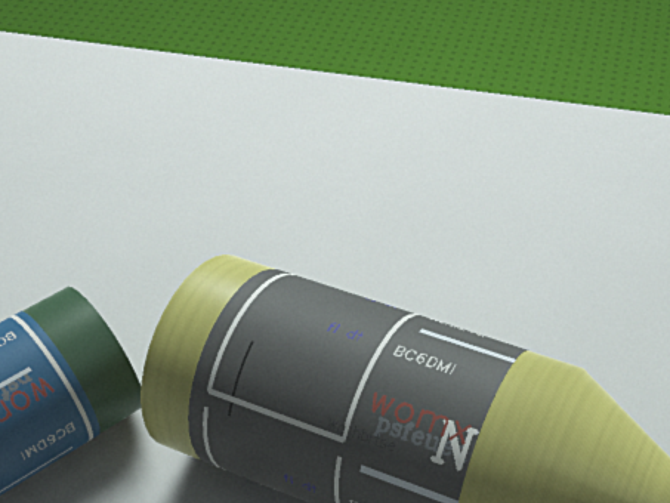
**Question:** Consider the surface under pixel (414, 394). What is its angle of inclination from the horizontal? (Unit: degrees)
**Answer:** 19 degrees.

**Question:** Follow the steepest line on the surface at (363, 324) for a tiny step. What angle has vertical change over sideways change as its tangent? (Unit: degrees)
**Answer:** 10 degrees.

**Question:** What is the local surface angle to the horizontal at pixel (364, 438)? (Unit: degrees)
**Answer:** 47 degrees.

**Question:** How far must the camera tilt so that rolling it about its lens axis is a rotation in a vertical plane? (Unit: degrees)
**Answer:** 43 degrees.

